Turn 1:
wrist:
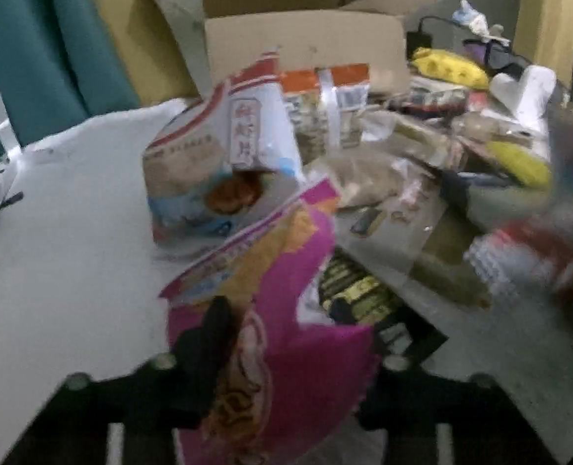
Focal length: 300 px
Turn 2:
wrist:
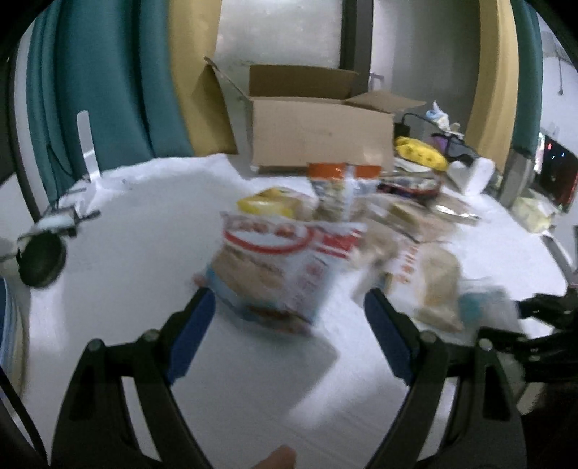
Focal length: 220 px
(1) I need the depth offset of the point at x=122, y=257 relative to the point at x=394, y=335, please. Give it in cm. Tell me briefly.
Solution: 12.0 centimeters behind.
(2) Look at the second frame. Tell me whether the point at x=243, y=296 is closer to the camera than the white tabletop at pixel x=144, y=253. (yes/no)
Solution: Yes.
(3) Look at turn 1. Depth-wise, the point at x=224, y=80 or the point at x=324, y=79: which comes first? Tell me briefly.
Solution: Looks like the point at x=224, y=80.
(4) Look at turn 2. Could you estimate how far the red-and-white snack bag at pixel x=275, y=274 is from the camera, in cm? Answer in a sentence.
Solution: The depth is 13.3 centimeters.
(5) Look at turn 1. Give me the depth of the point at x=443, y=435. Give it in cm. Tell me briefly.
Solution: About 10.0 centimeters from the camera.
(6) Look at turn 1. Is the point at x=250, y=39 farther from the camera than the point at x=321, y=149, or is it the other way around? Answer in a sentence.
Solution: The point at x=250, y=39 is further away.
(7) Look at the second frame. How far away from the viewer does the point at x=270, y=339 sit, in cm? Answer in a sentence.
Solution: The depth is 15.0 centimeters.
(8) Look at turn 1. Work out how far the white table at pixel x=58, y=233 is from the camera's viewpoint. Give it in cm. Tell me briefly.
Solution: Estimated at 21.2 centimeters.
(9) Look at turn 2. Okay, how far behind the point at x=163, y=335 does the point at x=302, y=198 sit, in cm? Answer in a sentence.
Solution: That's about 20.0 centimeters.
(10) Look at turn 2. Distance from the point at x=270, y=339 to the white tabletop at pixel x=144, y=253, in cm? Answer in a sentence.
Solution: I'd say 16.4 centimeters.
